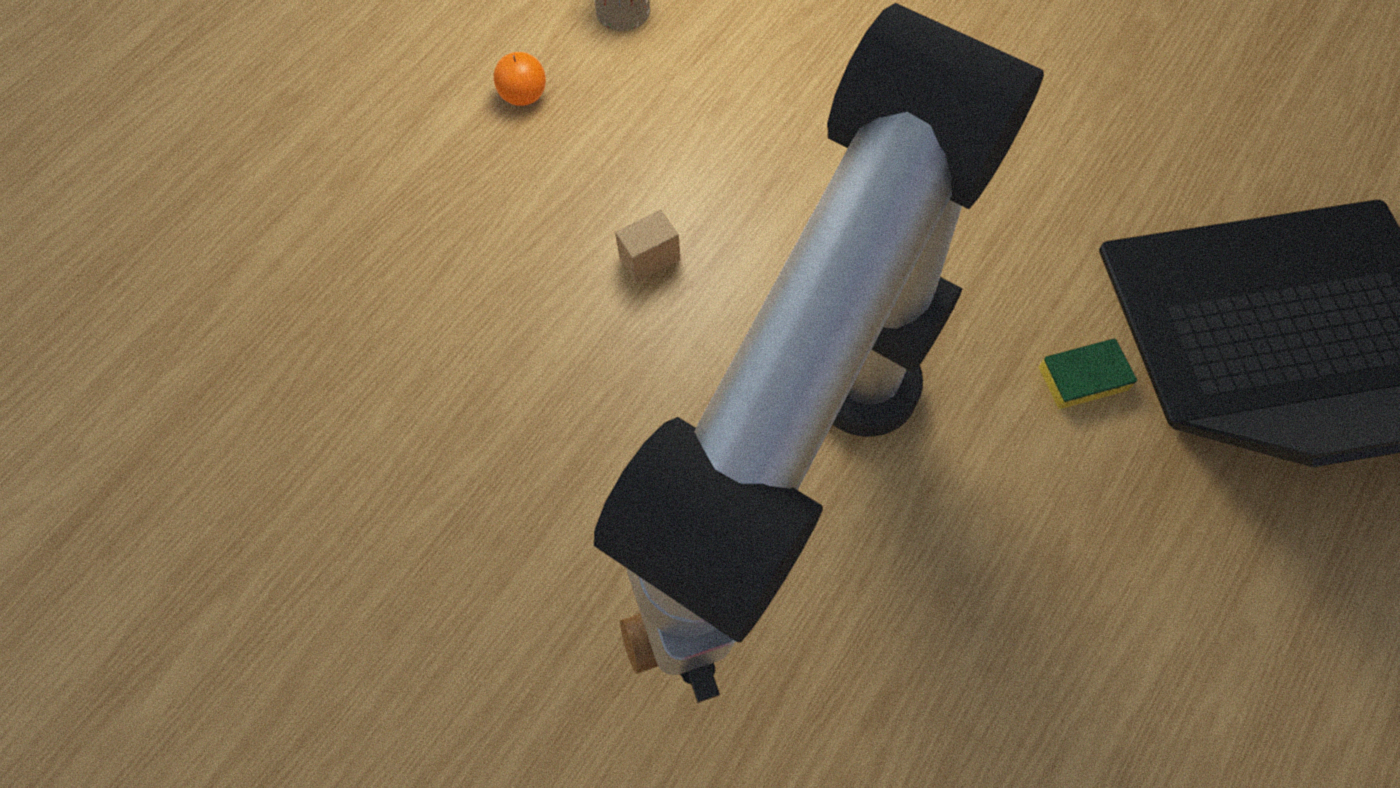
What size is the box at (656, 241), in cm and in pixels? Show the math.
Real span ≈ 7.1 cm
Edge pixels: (621, 259), (676, 231)
Span in pixels = √((676 − 621)² + (259 − 231)²) = 62 px
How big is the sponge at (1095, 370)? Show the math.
Real span ≈ 9.4 cm
Edge pixels: (1047, 384), (1128, 362)
Span in pixels = √((1128 − 1047)² + (384 − 362)²) = 84 px
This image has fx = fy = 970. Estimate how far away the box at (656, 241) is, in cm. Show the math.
Depth = focal length × real span ÷ span in pixels = 970 × 7.1 ÷ 62 = 111.1 cm
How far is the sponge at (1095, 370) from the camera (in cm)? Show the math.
Depth = focal length × real span ÷ span in pixels = 970 × 9.4 ÷ 84 = 108.5 cm
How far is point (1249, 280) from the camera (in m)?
1.111
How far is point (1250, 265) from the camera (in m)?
1.119
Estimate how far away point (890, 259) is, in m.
0.546
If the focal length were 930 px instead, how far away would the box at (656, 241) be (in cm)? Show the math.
Depth = focal length × real span ÷ span in pixels = 930 × 7.1 ÷ 62 = 106.5 cm
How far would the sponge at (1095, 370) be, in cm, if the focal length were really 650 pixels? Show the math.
Depth = focal length × real span ÷ span in pixels = 650 × 9.4 ÷ 84 = 72.7 cm
